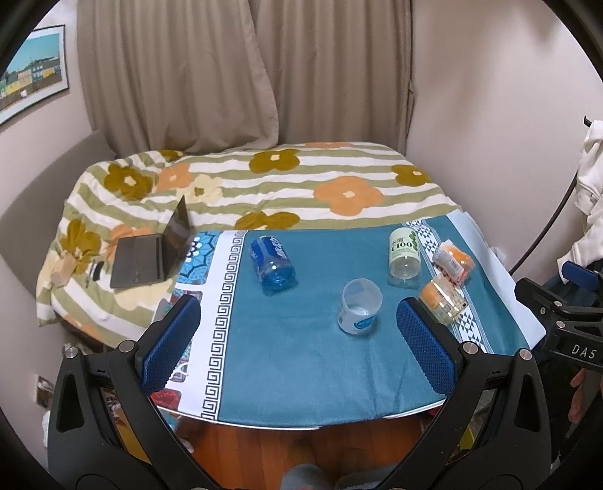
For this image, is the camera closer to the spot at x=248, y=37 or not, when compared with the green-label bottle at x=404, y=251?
no
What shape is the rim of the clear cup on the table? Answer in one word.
Round
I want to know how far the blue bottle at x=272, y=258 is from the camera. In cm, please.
41.3 centimetres
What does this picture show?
A fisheye view from a gripper shows a table with a teal cloth holding several plastic containers, in front of a bed with a floral striped cover and an open laptop on it.
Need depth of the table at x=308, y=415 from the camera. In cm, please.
25.5 centimetres
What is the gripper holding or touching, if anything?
Nothing
